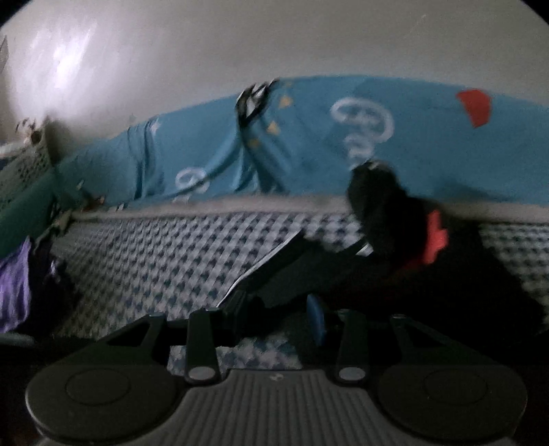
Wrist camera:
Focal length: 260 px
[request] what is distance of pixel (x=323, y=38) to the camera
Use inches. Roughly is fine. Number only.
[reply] 12
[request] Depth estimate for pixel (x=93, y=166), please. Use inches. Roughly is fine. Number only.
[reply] 19
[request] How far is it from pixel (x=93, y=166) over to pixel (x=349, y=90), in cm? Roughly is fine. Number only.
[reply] 57
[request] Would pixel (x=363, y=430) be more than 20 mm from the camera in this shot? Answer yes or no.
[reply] yes
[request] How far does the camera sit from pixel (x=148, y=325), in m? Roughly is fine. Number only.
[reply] 0.08
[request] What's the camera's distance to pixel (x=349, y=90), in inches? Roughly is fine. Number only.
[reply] 11
